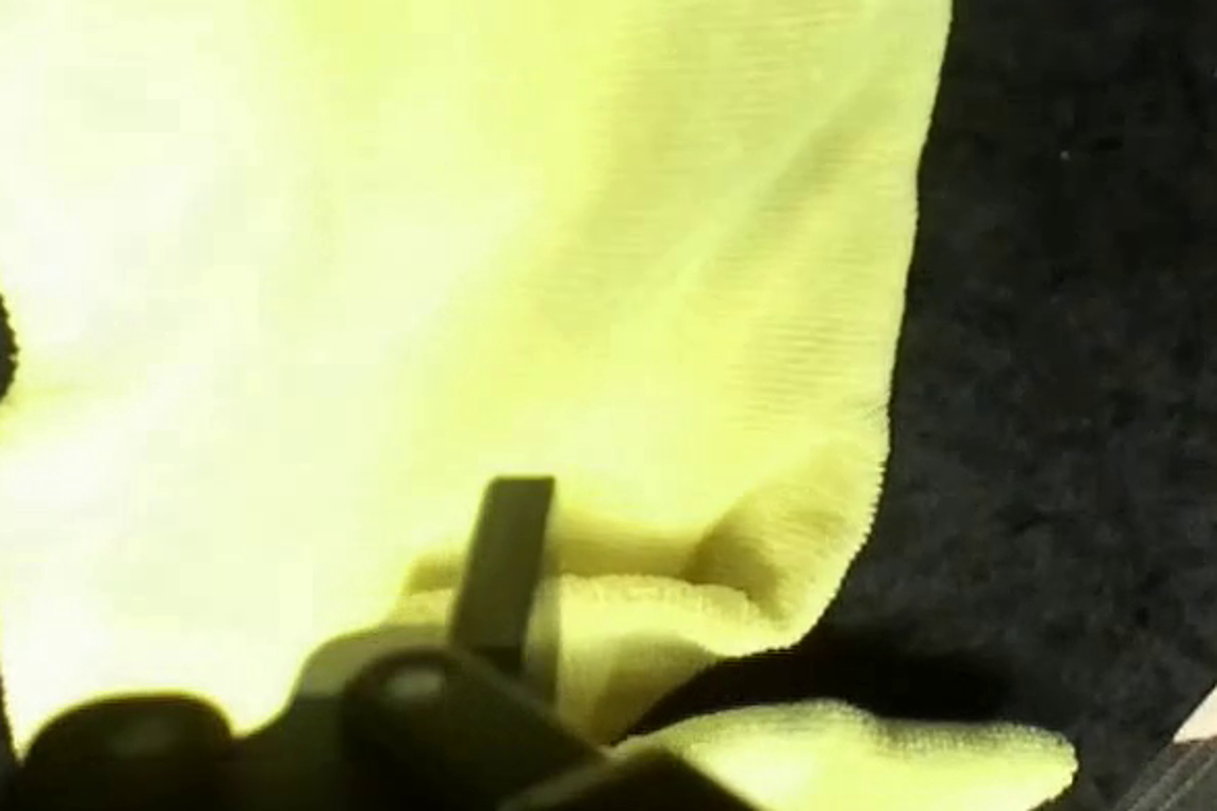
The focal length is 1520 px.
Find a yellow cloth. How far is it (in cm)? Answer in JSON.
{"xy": [431, 193], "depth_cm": 21.6}
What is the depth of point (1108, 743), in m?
0.291
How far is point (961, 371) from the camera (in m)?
0.251
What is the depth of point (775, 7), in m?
0.204
